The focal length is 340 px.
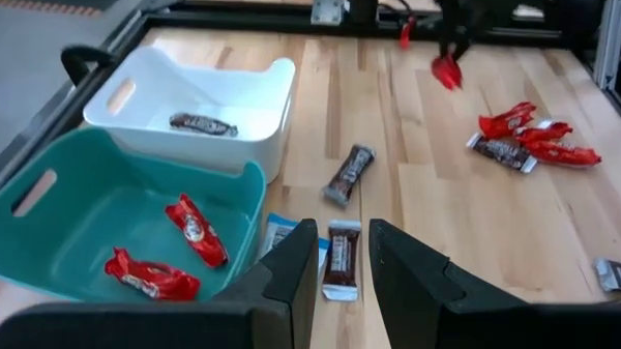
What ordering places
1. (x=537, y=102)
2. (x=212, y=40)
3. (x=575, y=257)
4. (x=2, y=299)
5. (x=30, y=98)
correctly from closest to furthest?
1. (x=2, y=299)
2. (x=575, y=257)
3. (x=537, y=102)
4. (x=212, y=40)
5. (x=30, y=98)

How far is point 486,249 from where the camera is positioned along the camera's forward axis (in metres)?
0.328

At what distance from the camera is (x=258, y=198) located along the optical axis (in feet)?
0.984

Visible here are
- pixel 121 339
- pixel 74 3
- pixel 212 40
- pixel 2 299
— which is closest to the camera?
pixel 121 339

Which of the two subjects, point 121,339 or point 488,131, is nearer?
point 121,339

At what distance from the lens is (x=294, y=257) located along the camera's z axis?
77mm

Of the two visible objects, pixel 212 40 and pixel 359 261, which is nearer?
pixel 359 261

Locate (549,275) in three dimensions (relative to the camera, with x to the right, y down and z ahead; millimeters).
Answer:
(225, 96, 311)

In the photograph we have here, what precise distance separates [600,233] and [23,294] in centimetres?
55.7

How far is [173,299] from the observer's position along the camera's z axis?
27.6 centimetres

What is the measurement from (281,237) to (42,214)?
21.2cm

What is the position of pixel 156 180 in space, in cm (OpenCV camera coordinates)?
(-15.9, 0.6, 34.6)

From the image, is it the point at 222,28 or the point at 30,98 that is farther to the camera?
the point at 30,98

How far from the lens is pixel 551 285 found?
0.305 m

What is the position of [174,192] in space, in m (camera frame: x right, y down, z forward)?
(-0.142, 0.018, 0.350)

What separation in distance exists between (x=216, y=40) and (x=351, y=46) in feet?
0.738

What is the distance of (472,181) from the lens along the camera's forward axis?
14.97 inches

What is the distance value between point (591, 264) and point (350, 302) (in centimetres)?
23.9

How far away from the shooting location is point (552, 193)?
37.2cm

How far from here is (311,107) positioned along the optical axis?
45.7cm

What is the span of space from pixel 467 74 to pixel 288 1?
13.49 inches

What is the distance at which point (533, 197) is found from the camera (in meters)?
0.368

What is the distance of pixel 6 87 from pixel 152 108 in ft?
6.738
